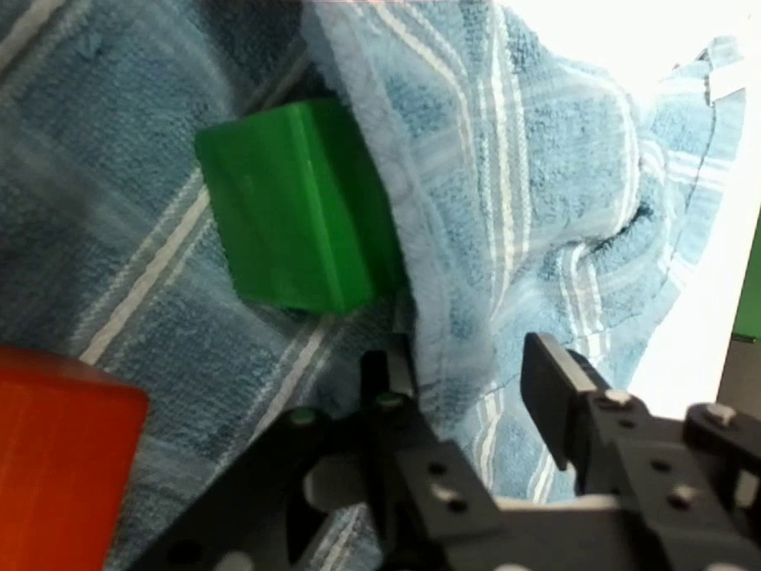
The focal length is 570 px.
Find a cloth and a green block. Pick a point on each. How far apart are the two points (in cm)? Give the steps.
Cloth: pixel (452, 225), depth ≈ 14.5 cm
Green block: pixel (280, 208), depth ≈ 14.0 cm
Difference across the image ≈ 4.3 cm
Depth difference = 14.5 − 14.0 = 0.5 cm
Total distance = √(difference across the image² + depth difference²) = √(4.3² + 0.5²) = 4.3 cm
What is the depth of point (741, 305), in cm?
88.3
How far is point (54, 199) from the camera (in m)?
0.14
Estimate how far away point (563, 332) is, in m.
0.25
